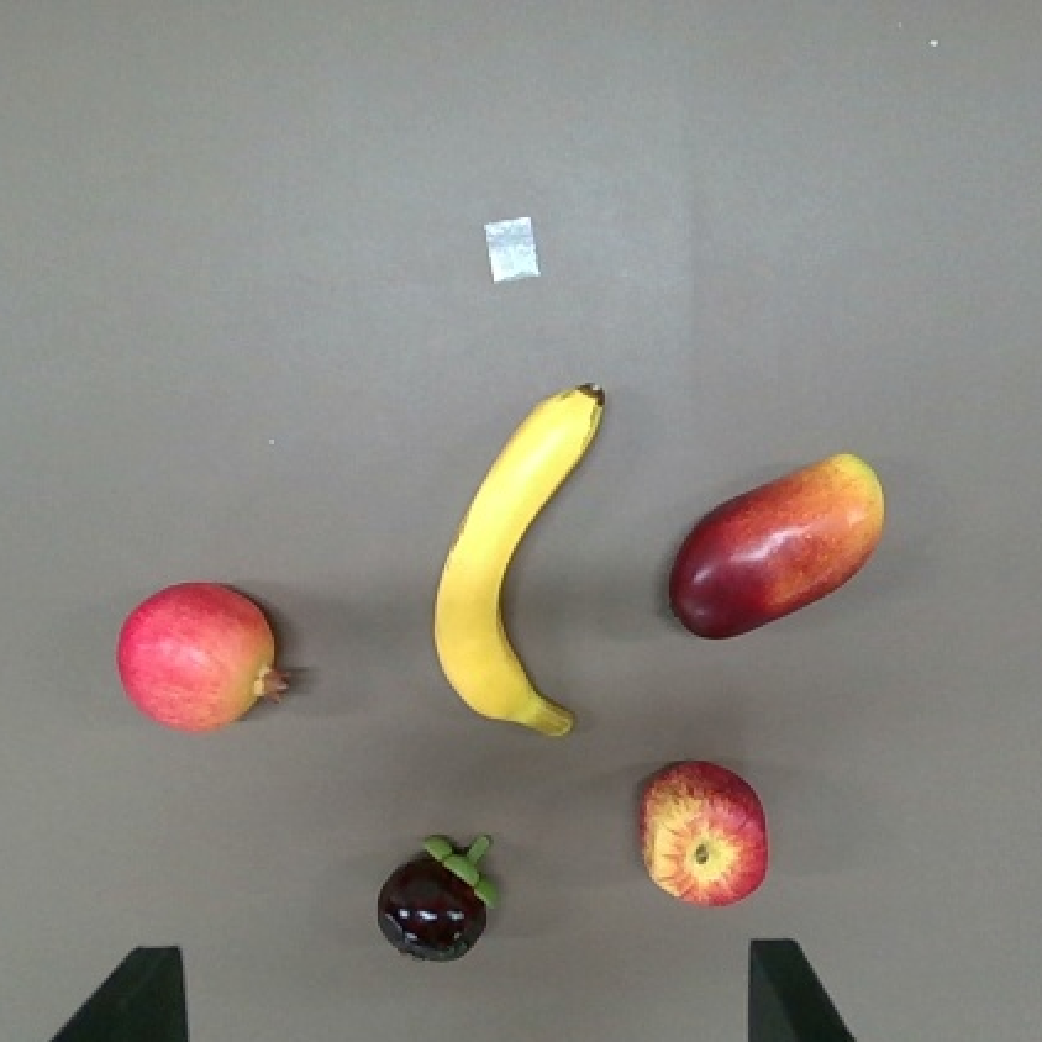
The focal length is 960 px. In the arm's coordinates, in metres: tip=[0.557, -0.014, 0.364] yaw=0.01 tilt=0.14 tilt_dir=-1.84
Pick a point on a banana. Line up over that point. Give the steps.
Banana: at (495, 564)
Spot straight below the gripper: (541, 565)
Gap right in the image ~ -0.023 m
Gap up in the image ~ 0.007 m
Image right, in the arm's axes = (cos(yaw), sin(yaw)) = (cos(0.01), sin(0.01)) = (1.000, 0.010)
Image up, in the arm's axes = (-sin(yaw), cos(yaw)) = (-0.010, 1.000)
Move = gap right * image right + gap up * image up = -0.023 * (1.000, 0.010) + 0.007 * (-0.010, 1.000) = (-0.023, 0.007) m
New position = tip + move = (0.557, -0.014) + (-0.023, 0.007) = (0.534, -0.007) m
Length of the move = sqrt((-0.023)**2 + 0.007**2) = 0.024 m
Lined up before the move (within 0.02 m)? 0.024 >= 0.02, so no
